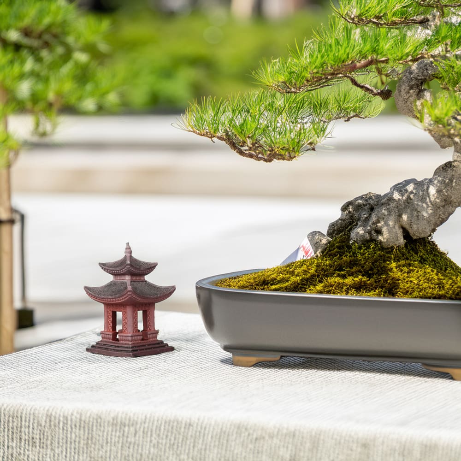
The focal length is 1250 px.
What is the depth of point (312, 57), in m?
1.048
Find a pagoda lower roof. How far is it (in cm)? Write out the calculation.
Pixel: (129, 291)
Edge pixels: (85, 291), (175, 288)
Size in pixels = √((175 − 85)² + (291 − 288)²) = 90 px
Physical size ≈ 8.2 cm
Distance = focal length × physical size / size in pixels = 1250 × 8.2 / 90 = 113.9 cm
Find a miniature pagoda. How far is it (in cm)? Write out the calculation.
Pixel: (129, 305)
Edge pixels: (128, 244), (130, 356)
Size in pixels = √((130 − 128)² + (356 − 244)²) = 112 px
Physical size ≈ 10.2 cm
Distance = focal length × physical size / size in pixels = 1250 × 10.2 / 112 = 113.8 cm
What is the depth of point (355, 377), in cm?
105.6
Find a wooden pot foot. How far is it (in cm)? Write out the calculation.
Pixel: (252, 359)
Edge pixels: (232, 360), (280, 358)
Size in pixels = √((280 − 232)² + (360 − 358)²) = 48 px
Physical size ≈ 4.2 cm
Distance = focal length × physical size / size in pixels = 1250 × 4.2 / 48 = 109.4 cm
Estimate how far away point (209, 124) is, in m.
1.077
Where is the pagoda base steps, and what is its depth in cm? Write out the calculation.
Pixel: (129, 348)
Edge pixels: (86, 349), (174, 347)
Size in pixels = √((174 − 86)² + (349 − 347)²) = 88 px
Physical size ≈ 8.0 cm
Distance = focal length × physical size / size in pixels = 1250 × 8.0 / 88 = 113.6 cm
